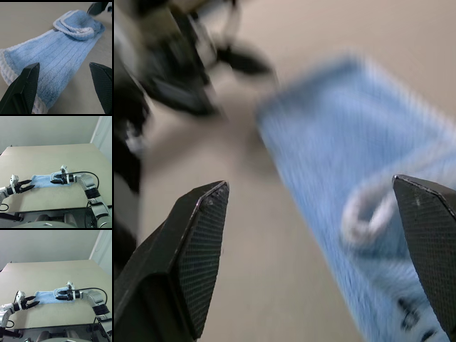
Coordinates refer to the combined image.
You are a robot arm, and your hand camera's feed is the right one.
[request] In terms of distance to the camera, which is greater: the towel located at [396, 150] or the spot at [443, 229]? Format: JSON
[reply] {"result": "towel located at [396, 150]"}
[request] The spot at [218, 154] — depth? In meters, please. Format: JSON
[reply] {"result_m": 0.256}
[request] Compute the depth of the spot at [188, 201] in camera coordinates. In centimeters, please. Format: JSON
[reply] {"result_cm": 7.7}
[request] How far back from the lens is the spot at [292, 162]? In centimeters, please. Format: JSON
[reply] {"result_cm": 20.9}
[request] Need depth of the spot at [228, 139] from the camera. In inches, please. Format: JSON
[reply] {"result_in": 10.3}
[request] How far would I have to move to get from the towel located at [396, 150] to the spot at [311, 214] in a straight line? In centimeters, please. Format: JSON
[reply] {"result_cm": 6.7}
